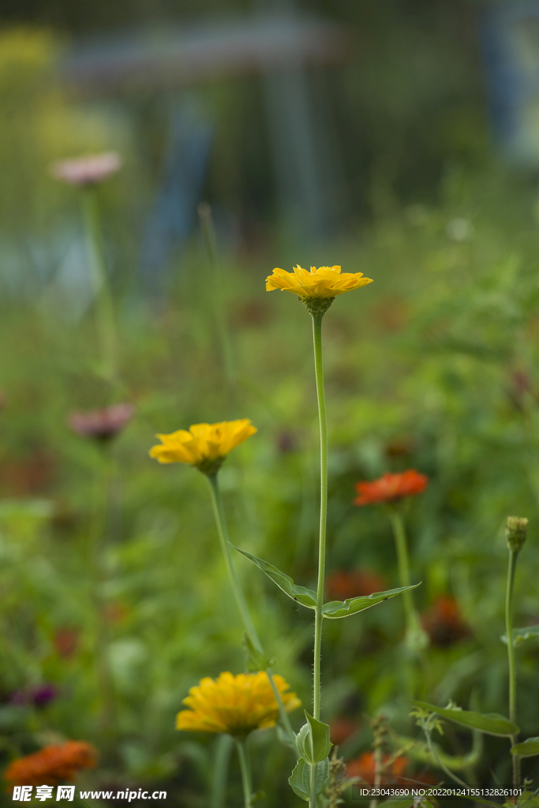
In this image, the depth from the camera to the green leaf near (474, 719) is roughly 57 cm.
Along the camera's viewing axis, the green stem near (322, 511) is 54 cm out.
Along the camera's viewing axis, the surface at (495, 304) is 83 cm out.
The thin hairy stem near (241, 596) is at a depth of 61 cm.
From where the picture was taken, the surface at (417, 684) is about 86 cm away.
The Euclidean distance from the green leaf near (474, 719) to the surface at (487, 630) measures 33 cm.
